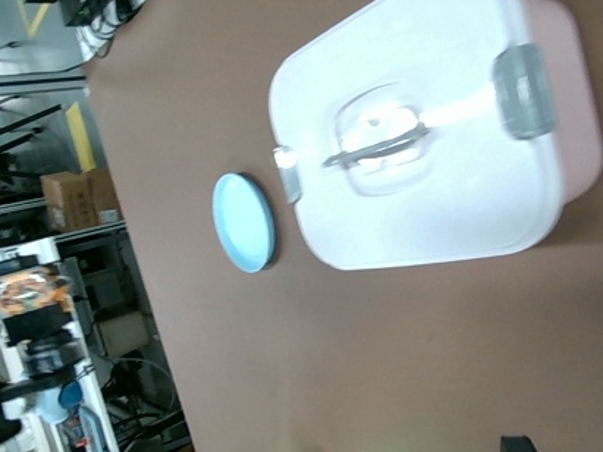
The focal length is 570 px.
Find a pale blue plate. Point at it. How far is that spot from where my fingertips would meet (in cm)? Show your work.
Where the fingertips would meet: at (332, 448), depth ≈ 16.4 cm
Pale blue plate: at (244, 223), depth ≈ 102.9 cm
Forward = object depth - fingertip depth = 102.9 - 16.4 = 86.5 cm
Right of the fingertips ≈ -21.7 cm
Down from the fingertips ≈ -9.2 cm
Total distance = √(forward² + right² + down²) = √(86.5² + (-21.7)² + (-9.2)²) = 89.7 cm
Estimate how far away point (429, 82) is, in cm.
47.1
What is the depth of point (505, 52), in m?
0.41
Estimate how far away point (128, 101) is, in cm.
132.7
